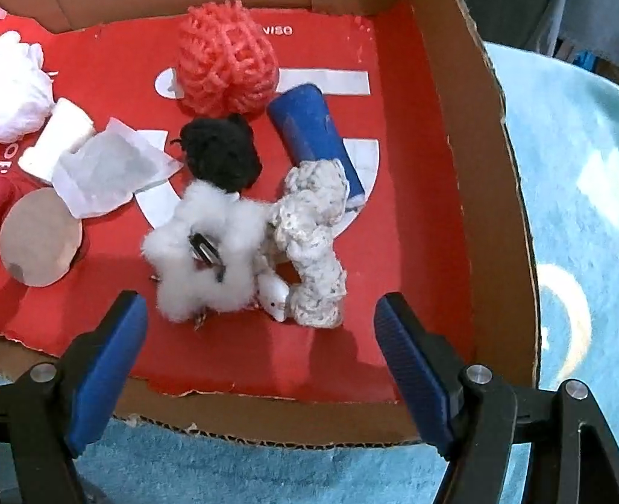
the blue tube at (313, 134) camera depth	0.177 m.
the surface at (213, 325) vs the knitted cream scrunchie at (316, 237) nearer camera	The knitted cream scrunchie at (316, 237).
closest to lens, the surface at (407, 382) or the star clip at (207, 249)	The surface at (407, 382).
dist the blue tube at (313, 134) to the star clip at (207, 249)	0.076 m.
